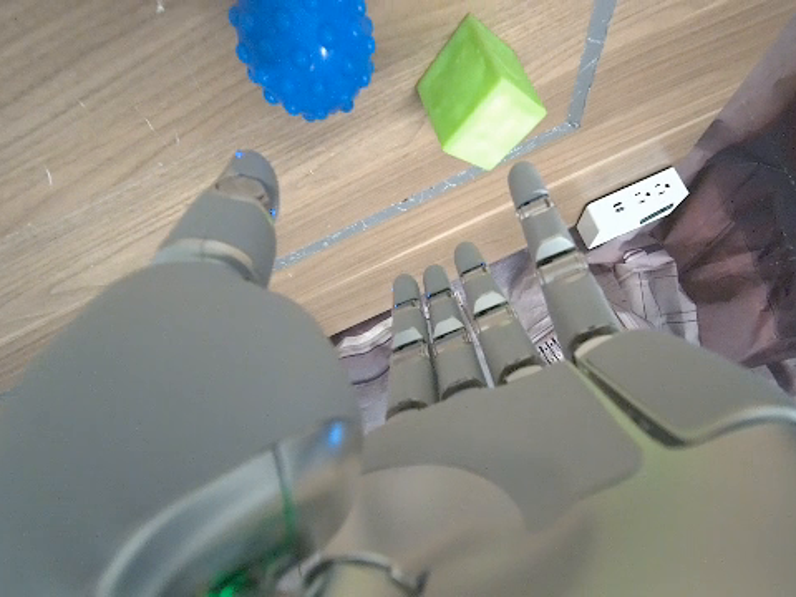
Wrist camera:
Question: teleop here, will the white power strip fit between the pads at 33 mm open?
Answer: No

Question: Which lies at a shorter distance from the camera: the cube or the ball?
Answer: The ball

